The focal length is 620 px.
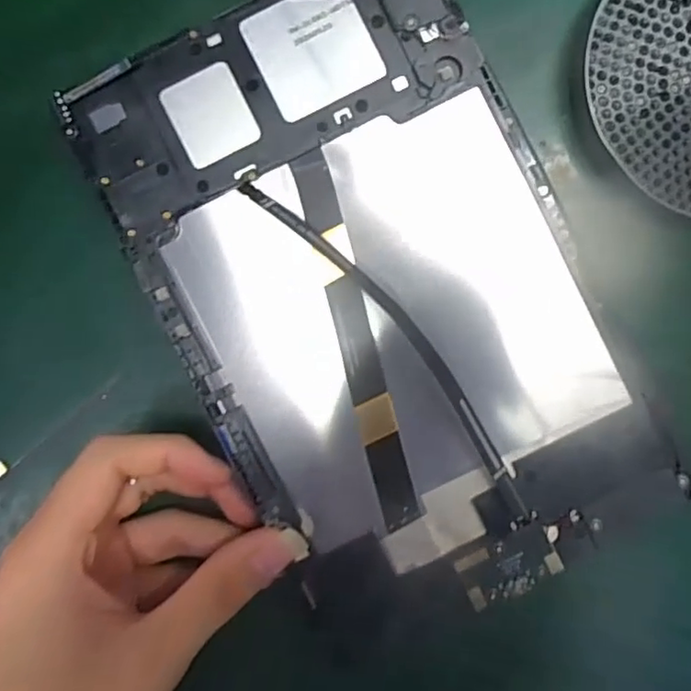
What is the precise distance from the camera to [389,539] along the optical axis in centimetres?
24.4

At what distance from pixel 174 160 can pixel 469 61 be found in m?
0.116

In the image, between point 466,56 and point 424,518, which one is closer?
point 466,56

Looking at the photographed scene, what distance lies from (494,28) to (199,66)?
0.119 m

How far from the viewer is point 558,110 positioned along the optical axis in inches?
9.64

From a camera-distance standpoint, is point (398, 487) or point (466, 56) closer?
point (466, 56)

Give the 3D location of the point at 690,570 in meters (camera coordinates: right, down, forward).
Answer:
(0.151, 0.097, 0.273)

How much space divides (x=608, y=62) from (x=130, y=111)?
186 mm

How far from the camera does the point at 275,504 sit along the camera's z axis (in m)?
0.243

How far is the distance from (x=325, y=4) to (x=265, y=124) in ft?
0.167

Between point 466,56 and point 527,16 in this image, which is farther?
point 527,16

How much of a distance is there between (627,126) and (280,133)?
0.137 meters

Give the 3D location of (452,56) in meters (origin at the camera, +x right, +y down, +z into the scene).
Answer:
(0.040, -0.107, 0.218)

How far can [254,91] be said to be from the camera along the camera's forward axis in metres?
0.226

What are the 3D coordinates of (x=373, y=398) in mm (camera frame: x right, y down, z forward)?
(11, 19, 238)

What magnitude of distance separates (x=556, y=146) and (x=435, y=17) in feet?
0.238

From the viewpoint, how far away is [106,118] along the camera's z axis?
9.02 inches

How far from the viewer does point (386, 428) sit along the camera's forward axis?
23.9 centimetres

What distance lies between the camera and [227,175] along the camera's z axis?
230 millimetres

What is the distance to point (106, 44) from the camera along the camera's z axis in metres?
0.252

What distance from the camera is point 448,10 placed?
21.7cm
